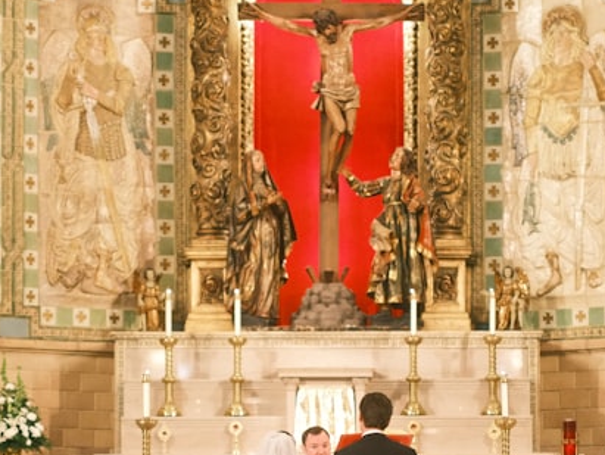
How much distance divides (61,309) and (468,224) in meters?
3.81

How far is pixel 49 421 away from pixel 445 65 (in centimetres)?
482

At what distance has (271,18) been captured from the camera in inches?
726

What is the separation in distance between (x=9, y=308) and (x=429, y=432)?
394 cm

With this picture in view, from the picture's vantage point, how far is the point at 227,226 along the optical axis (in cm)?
1837

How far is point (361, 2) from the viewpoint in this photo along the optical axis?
1874cm

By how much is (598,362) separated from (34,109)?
18.3 ft

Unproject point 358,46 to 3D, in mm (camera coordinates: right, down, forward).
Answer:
(524, -1696, 19253)

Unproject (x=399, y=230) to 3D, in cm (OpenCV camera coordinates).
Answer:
(85, 3, 1797)

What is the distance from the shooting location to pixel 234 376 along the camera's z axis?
55.9 feet

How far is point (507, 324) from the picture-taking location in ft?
59.9

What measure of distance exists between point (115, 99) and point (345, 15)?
2.31 meters

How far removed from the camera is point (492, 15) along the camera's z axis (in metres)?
19.2

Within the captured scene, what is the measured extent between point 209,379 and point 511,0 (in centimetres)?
467

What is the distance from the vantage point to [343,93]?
1819cm

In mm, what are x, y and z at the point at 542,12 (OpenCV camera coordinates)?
(2219, -1984, 19035)

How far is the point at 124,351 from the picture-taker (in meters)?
17.6

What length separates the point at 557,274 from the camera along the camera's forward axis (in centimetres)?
1866
